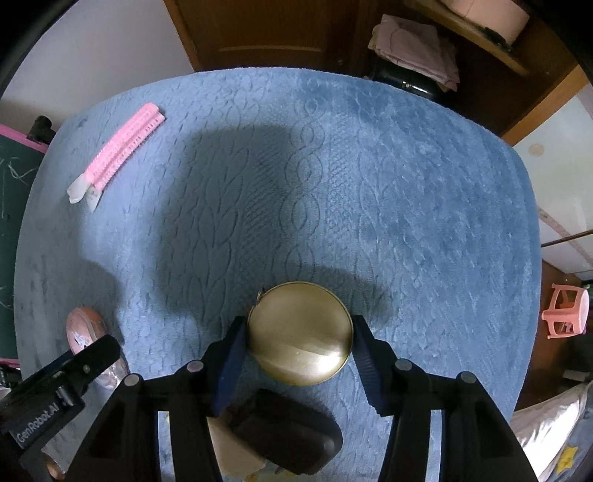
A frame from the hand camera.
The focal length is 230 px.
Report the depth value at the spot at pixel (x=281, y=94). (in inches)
5.3 in
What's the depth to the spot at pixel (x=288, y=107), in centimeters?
13.4 cm
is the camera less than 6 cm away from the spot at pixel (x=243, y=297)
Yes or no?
no
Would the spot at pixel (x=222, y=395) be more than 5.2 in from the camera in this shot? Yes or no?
no
